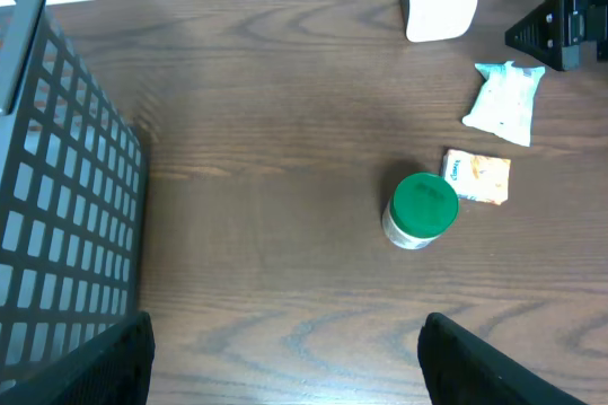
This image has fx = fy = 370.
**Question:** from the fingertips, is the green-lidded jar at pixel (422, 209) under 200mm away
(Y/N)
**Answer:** N

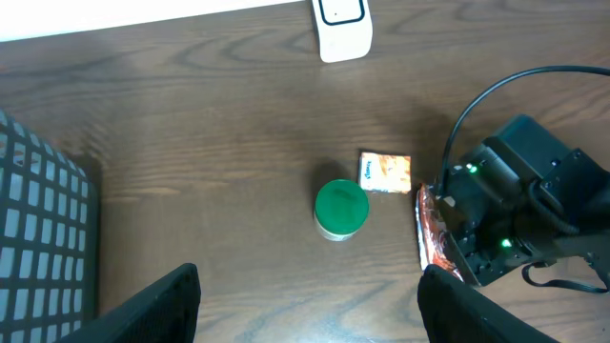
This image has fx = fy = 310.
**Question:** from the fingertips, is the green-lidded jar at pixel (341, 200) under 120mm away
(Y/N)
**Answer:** N

